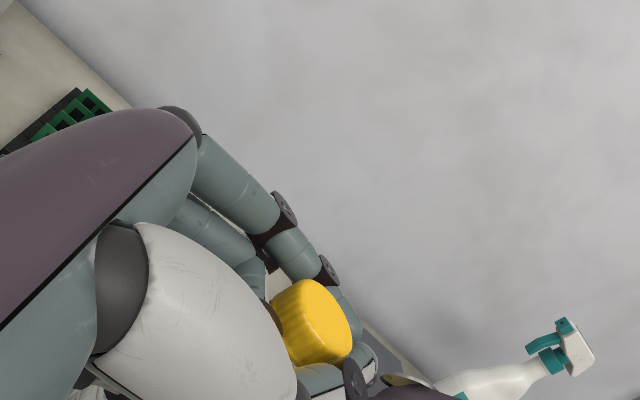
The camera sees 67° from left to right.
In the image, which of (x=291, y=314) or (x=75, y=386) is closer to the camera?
(x=75, y=386)

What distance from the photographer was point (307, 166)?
2.131ft

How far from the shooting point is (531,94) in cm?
61.3

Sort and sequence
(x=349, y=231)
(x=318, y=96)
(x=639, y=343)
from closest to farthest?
(x=318, y=96) < (x=349, y=231) < (x=639, y=343)

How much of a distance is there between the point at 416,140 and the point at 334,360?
514mm

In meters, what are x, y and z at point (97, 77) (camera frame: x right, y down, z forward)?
(-0.260, -0.143, 0.563)

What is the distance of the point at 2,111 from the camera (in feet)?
1.339

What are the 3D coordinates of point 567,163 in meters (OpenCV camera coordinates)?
(0.343, -0.051, 0.668)

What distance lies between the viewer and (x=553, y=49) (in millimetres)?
585

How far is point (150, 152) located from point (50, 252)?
0.121 ft

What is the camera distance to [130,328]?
0.079 meters

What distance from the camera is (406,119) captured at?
24.48 inches

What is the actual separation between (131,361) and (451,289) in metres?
0.749

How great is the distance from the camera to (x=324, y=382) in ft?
0.424

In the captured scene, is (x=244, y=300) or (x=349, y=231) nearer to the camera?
(x=244, y=300)

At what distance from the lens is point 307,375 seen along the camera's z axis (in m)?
0.126

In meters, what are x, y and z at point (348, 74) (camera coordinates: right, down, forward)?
(0.035, -0.153, 0.588)

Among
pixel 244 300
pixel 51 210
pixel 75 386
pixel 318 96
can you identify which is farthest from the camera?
pixel 318 96

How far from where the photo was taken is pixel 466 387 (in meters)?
0.663

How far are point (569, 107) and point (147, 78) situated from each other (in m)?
0.534

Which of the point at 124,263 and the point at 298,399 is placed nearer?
the point at 124,263

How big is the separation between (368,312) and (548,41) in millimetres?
475

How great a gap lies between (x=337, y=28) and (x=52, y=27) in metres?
0.322
